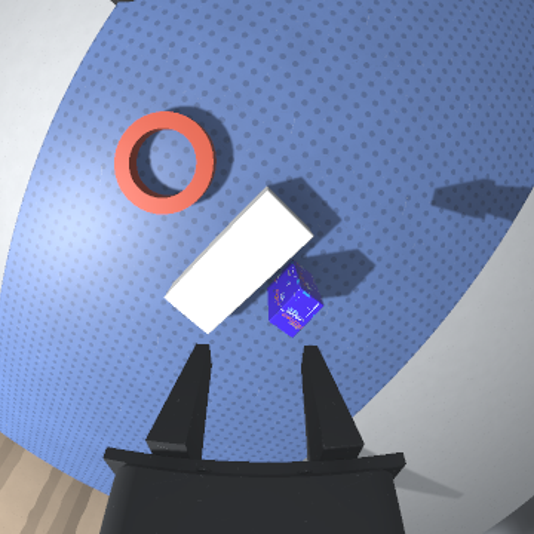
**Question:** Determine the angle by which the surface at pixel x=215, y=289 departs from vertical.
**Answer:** About 90 degrees

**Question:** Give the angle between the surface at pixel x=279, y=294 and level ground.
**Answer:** About 90 degrees

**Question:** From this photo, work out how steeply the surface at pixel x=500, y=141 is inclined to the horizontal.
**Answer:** About 0 degrees

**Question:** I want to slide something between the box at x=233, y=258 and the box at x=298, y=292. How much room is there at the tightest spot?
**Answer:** About 16 millimetres

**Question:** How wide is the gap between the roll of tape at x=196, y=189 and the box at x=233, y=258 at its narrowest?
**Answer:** About 44 millimetres

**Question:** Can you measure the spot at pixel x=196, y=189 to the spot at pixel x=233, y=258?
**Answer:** About 84 millimetres

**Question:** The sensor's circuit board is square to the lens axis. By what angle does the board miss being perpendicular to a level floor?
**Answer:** About 70 degrees

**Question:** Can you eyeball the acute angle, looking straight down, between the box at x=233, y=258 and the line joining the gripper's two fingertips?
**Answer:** About 46 degrees

